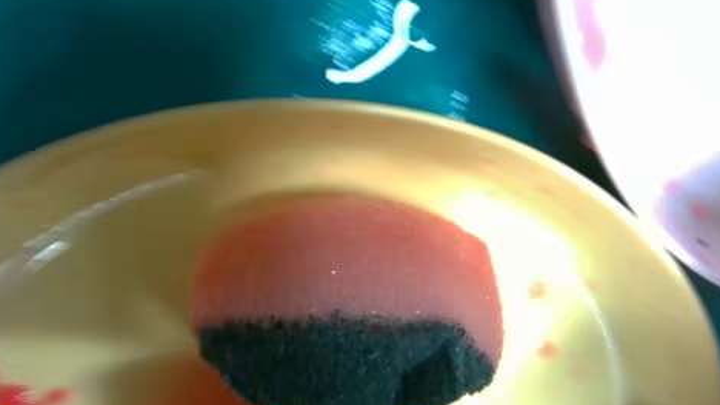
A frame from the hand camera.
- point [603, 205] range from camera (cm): 10.2
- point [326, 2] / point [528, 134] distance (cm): 4.6
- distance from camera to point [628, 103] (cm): 9.8
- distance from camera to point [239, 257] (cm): 8.5
